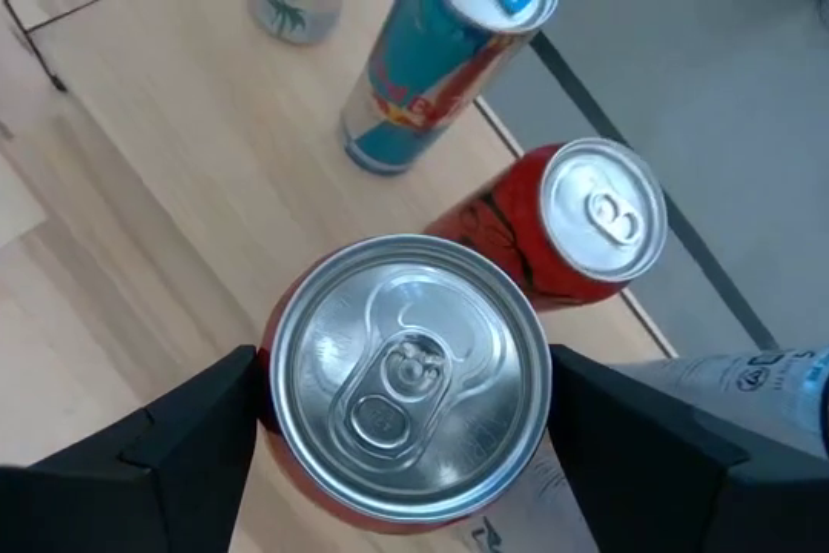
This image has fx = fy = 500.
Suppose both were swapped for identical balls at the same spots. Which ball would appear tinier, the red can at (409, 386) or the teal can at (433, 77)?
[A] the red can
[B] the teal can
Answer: B
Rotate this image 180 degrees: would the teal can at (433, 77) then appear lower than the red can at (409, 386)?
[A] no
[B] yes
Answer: B
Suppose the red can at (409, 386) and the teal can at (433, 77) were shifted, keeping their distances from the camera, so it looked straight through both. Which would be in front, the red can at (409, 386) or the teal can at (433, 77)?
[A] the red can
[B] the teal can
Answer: A
